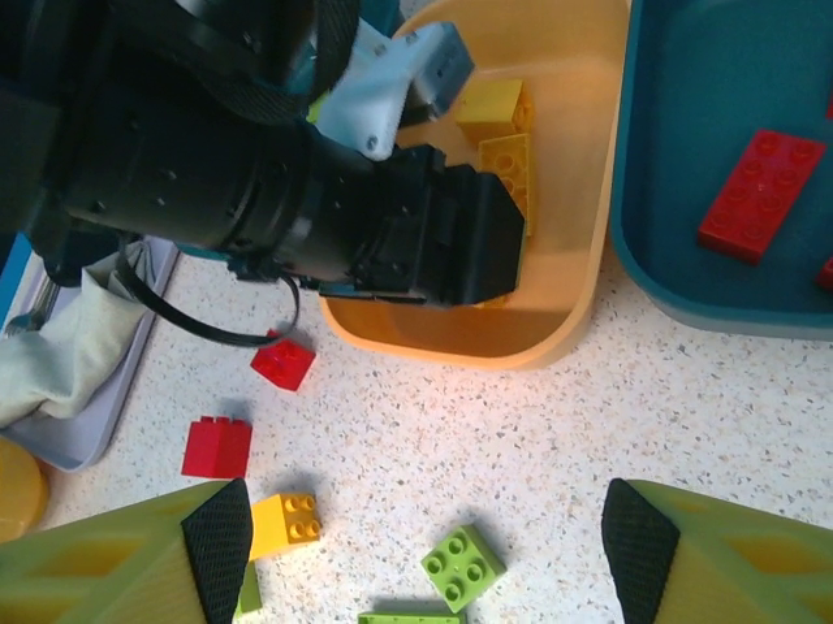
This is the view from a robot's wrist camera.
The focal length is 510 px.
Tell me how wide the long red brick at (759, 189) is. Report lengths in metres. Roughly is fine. Around 0.03 metres, I'd say.
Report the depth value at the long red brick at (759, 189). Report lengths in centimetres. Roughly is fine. About 25 centimetres from the camera.
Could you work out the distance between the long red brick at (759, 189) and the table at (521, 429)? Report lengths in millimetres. The distance is about 177 millimetres.
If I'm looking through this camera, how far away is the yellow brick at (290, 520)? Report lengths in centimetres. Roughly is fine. Roughly 32 centimetres.
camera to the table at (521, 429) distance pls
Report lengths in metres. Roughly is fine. 0.30 metres.
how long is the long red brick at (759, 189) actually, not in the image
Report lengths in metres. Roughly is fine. It measures roughly 0.07 metres.
